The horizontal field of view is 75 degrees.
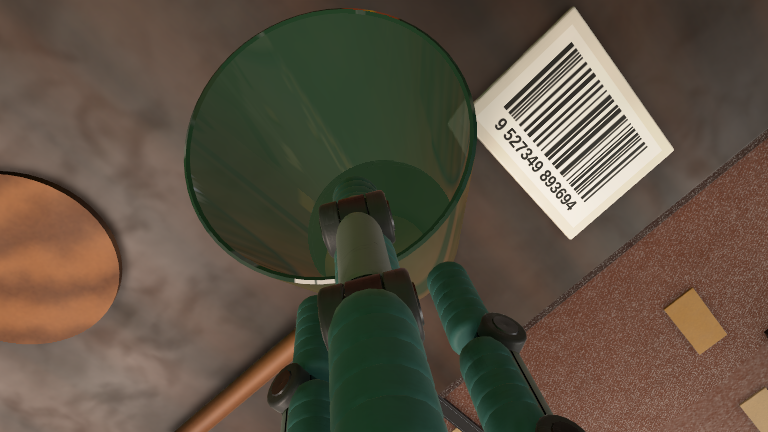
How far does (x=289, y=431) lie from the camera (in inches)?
5.40

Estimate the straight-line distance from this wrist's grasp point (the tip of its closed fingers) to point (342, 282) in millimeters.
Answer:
73

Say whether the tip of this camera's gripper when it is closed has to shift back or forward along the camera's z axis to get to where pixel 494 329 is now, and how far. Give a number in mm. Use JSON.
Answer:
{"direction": "back", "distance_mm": 22}

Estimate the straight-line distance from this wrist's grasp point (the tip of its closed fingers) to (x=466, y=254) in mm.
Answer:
142

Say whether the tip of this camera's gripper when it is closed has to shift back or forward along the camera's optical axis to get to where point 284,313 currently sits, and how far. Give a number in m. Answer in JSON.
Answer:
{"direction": "forward", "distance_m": 0.129}

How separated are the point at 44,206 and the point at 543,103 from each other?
0.265m

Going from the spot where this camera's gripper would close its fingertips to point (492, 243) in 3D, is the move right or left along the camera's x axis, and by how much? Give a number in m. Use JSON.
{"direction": "right", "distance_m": 0.069}

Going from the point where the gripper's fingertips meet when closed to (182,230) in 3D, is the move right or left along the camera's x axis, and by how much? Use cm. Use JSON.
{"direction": "left", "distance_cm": 10.8}

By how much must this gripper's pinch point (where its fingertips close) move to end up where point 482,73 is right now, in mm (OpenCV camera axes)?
(54, -98, 90)

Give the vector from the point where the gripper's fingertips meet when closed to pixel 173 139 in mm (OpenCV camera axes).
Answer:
(-104, -62, 80)

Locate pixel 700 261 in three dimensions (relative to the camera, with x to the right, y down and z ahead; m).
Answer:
(0.879, 0.126, 1.393)

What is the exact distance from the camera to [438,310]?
17.4 centimetres

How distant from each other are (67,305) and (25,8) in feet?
0.496

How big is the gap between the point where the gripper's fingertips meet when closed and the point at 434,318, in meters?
0.157

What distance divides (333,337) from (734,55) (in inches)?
12.10

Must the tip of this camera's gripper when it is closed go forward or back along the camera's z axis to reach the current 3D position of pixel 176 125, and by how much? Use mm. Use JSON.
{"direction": "forward", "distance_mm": 77}

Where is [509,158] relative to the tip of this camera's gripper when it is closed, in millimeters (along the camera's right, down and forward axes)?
(73, -55, 108)

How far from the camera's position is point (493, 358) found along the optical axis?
14.1cm

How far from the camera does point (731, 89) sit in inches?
11.42

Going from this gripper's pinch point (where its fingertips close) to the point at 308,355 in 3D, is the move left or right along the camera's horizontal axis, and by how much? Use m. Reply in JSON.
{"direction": "left", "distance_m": 0.022}
